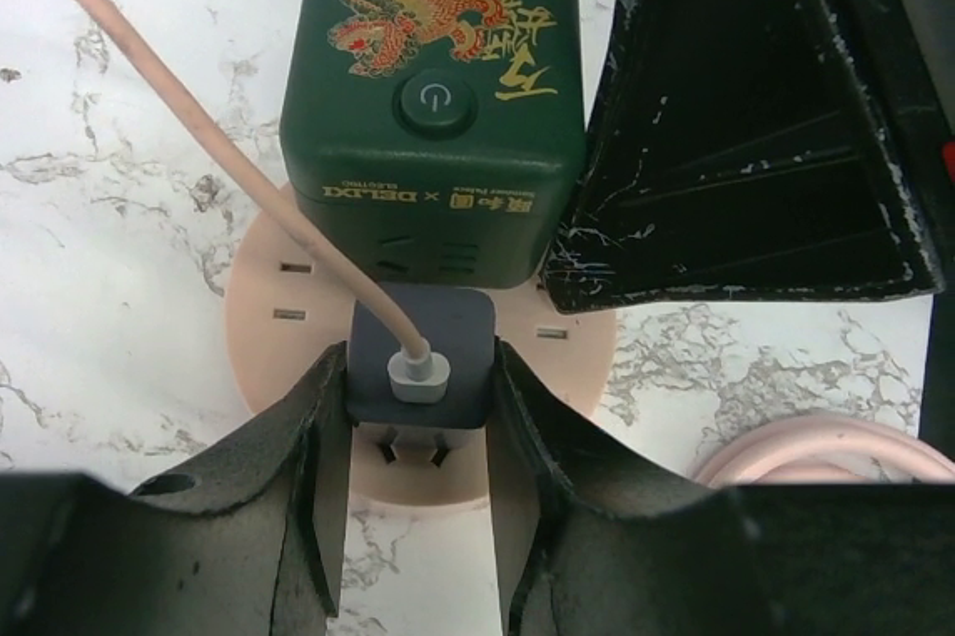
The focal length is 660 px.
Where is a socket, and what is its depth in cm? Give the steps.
Position in the image: (433, 111)
Opposite edges: (285, 103), (584, 125)
Span in the image = √((584 - 285)² + (125 - 103)²) = 300 px
Real span ≈ 5.4 cm
Distance from the camera = focal length × real span / span in the image = 660 × 5.4 / 300 = 11.9 cm
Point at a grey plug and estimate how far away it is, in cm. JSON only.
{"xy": [459, 351], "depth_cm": 12.8}
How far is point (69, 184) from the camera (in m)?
0.20
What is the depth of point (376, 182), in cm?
11.9
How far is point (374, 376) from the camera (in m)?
0.13
